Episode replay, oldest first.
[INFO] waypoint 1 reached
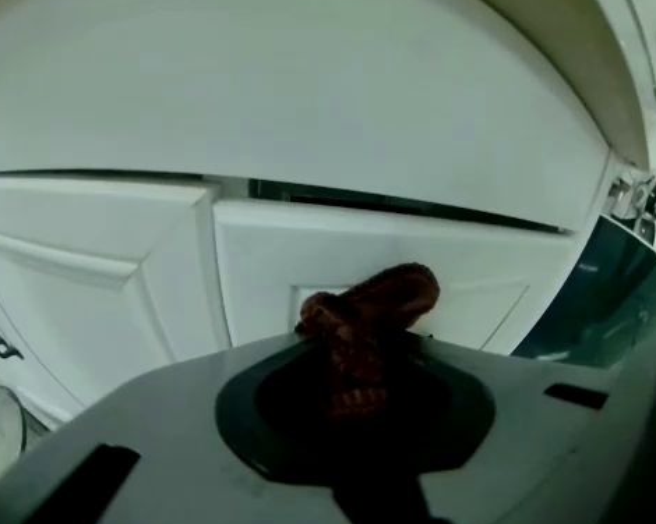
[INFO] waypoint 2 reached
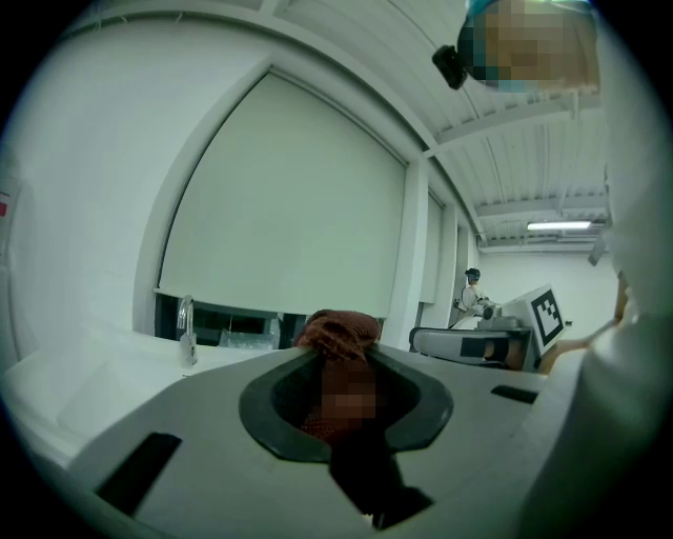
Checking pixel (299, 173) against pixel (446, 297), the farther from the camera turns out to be pixel (446, 297).
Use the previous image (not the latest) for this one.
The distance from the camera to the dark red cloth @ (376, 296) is 4 in.
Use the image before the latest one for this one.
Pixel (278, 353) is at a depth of 3 in.
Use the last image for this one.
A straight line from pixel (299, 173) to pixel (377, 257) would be 32 in long.
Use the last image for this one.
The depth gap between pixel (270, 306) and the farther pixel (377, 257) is 18 in.
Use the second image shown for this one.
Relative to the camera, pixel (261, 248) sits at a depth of 29 in.
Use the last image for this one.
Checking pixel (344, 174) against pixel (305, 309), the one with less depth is pixel (305, 309).
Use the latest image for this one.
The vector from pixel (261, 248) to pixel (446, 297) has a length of 86 in.
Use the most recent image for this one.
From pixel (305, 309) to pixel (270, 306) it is 8 in.
